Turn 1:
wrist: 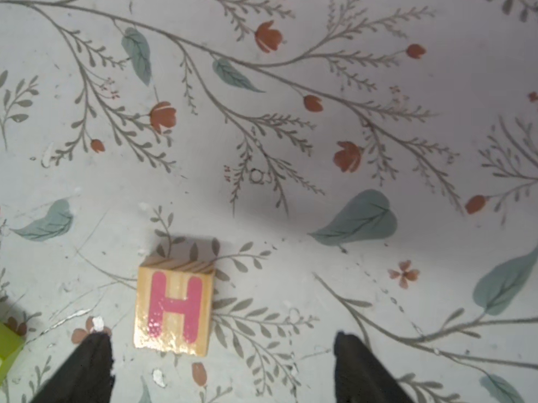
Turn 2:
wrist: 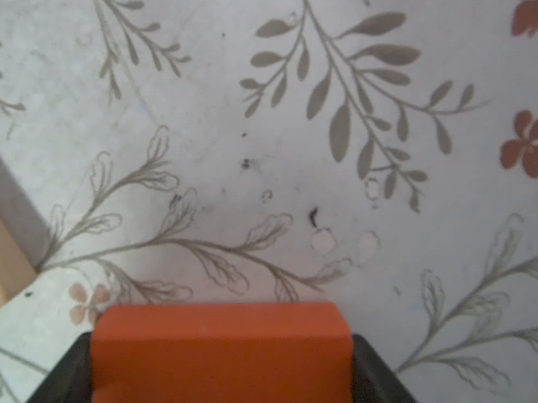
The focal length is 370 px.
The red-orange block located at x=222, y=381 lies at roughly 9 cm from the camera.
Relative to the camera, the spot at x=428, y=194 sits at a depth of 10 cm.
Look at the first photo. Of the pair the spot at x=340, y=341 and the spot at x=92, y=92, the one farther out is the spot at x=92, y=92.
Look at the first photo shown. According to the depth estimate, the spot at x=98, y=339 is 9 cm from the camera.
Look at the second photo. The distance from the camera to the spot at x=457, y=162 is 10 cm.
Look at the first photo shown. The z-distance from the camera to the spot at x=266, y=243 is 16 cm.
